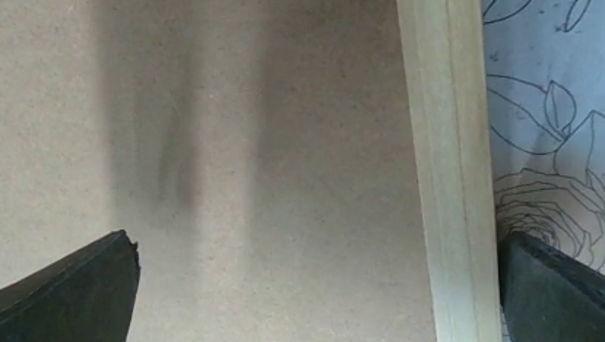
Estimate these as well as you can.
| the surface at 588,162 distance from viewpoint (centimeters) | 13.6 |
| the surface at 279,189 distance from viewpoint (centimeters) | 15.5 |
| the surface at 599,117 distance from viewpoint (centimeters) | 13.1 |
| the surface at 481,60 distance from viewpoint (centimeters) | 12.5 |
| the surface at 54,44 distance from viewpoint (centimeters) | 15.3 |
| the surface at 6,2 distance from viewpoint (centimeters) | 15.1 |
